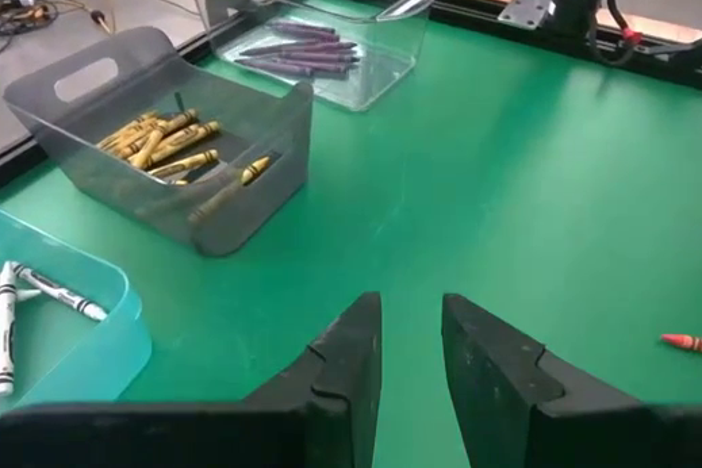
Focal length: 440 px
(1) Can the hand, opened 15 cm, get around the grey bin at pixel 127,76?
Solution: Nope.
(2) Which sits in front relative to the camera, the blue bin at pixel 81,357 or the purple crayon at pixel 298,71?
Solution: The blue bin.
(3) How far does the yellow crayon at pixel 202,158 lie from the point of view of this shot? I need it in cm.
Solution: 37.6 cm.
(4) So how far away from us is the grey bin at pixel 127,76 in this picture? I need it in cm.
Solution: 39.0 cm.
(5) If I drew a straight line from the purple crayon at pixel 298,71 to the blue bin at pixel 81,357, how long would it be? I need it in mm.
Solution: 369 mm.
